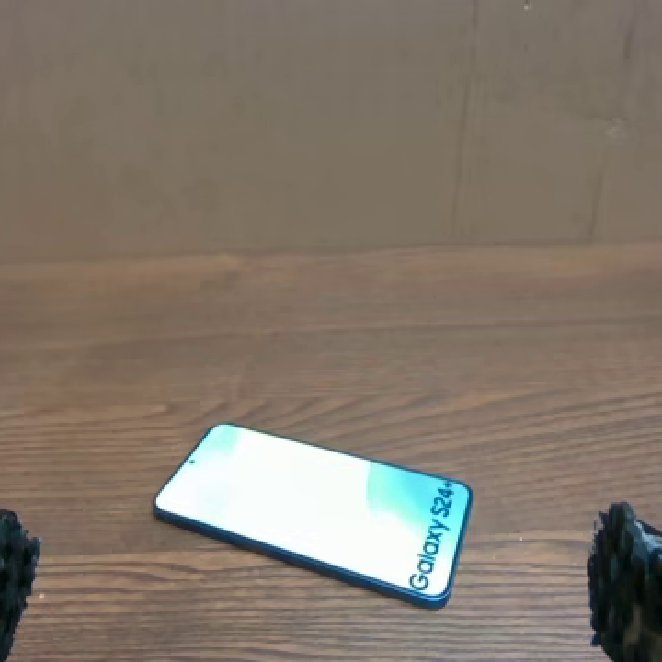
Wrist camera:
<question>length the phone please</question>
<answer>about 15.4 cm</answer>
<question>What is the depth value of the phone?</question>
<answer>about 29.9 cm</answer>
